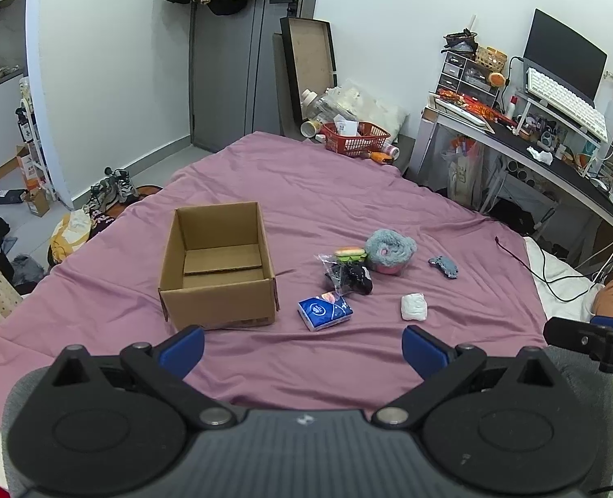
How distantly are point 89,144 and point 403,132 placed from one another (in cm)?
149.2

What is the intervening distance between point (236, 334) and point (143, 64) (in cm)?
153.6

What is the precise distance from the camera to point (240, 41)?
1.272 meters

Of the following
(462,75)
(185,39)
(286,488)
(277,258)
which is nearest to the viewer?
(286,488)

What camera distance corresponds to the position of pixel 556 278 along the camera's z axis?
622 mm

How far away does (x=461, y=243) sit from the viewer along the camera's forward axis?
2.133ft

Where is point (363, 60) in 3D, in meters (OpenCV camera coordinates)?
(0.243, -0.807, 1.101)

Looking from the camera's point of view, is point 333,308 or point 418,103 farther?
point 418,103

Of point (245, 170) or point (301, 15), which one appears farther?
point (301, 15)

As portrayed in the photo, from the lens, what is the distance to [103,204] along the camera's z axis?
123.7 cm

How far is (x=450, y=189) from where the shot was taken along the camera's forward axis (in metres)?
1.074

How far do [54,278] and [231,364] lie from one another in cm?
40.6

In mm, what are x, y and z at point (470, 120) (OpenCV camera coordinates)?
(458, -362, 703)

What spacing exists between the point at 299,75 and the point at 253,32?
0.562 meters

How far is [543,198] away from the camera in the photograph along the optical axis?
2.870 ft

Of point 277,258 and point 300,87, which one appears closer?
point 277,258

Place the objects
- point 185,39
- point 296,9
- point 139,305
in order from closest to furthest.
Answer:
point 139,305 < point 296,9 < point 185,39

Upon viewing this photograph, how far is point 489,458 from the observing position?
0.039m

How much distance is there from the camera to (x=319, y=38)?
40.90 inches

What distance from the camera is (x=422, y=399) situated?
64 millimetres

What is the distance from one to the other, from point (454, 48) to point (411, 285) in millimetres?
915

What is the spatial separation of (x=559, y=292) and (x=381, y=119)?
0.885 meters

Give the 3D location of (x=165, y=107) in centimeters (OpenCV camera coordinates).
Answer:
(-82.1, -83.3, 149.1)
